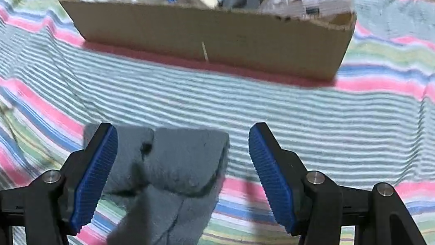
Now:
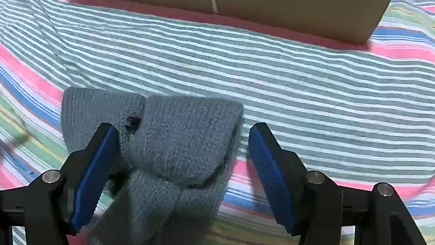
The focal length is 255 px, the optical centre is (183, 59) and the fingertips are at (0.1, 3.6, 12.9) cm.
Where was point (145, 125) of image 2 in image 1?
[155, 149]
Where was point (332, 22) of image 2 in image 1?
[301, 66]
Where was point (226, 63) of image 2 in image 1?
[215, 102]
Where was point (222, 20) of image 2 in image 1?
[212, 67]
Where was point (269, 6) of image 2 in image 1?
[249, 56]
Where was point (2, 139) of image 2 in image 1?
[31, 164]
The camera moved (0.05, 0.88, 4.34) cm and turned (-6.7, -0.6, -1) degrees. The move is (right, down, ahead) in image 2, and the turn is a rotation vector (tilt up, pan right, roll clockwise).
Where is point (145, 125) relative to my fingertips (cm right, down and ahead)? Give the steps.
In image 1: (155, 149)
Lens distortion: too large to triangulate
Depth by eye ~ 11.7 cm
Right of the camera = (x - centre x) * depth / focal length = (145 - 183) * 11.7 / 255 = -1.7 cm
Down from the camera = (y - centre y) * depth / focal length = (125 - 59) * 11.7 / 255 = 3.0 cm
Offset = (right, down, depth) - fingertips = (-1.7, 3.0, 11.7) - (0.1, 3.6, 12.9) = (-1.8, -0.6, -1.2) cm
Between the fingers? yes
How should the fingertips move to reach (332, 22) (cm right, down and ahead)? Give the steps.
In image 1: (301, 66)
Lens distortion: too large to triangulate
Depth by eye ~ 13.7 cm
Right of the camera ~ 9.2 cm
Down from the camera ~ -2.3 cm
Offset = (right, down, depth) - fingertips = (9.2, -2.3, 13.7) - (0.1, 3.6, 12.9) = (9.1, -5.9, 0.8) cm
Between the fingers? no
